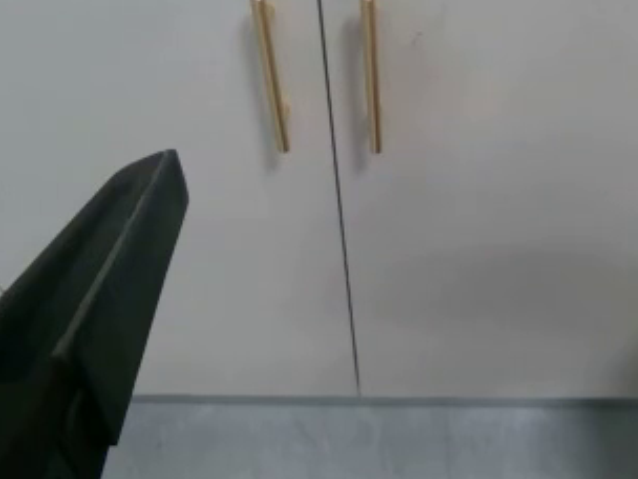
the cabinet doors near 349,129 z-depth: 0.59 meters
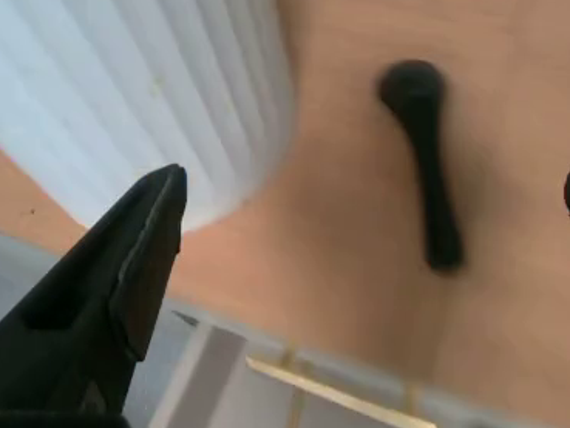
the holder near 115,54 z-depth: 0.19 meters
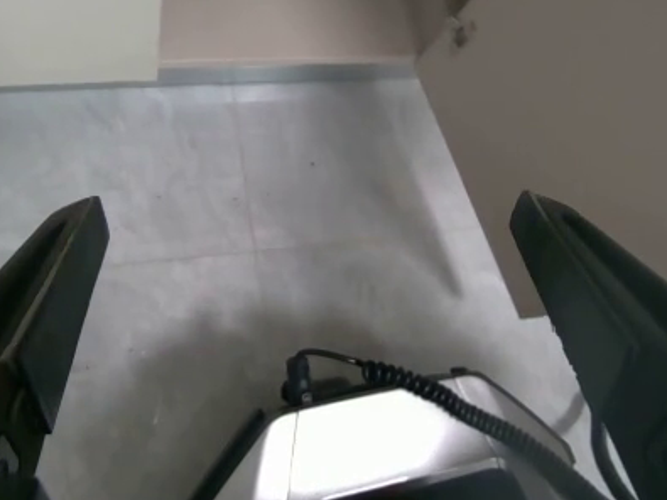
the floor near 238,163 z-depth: 0.81 meters
